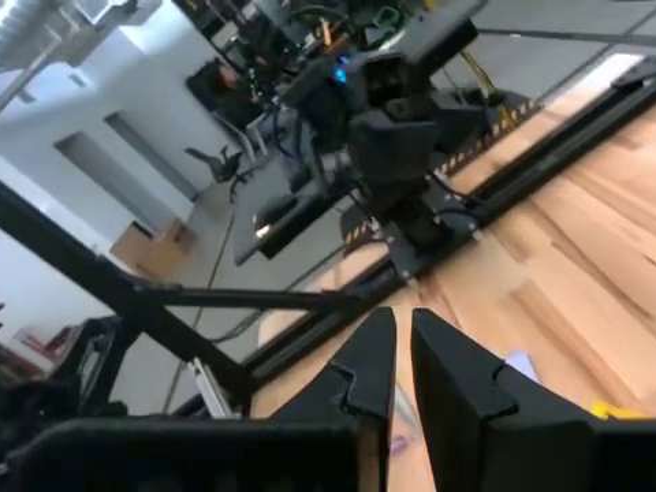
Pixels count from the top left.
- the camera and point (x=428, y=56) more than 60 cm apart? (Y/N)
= Y.
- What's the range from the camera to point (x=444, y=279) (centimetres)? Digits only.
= 56.9
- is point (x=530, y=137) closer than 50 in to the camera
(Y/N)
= Y.
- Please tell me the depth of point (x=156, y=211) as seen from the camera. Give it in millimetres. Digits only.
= 6000
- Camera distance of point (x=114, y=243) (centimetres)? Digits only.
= 528.3
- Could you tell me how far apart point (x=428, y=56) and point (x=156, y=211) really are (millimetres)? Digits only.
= 5624
